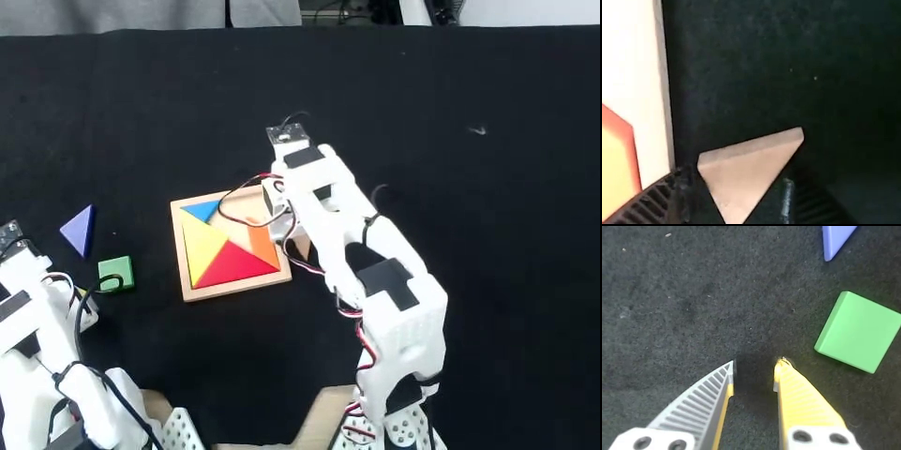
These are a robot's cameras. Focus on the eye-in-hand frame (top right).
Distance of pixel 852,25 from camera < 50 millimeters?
No.
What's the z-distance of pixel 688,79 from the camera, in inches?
4.2 inches.
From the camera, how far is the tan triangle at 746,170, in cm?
11.7 centimeters.
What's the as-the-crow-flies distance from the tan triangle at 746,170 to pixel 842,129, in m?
0.034 meters.
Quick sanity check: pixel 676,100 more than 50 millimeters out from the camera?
Yes.
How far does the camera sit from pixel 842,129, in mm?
118 millimeters.
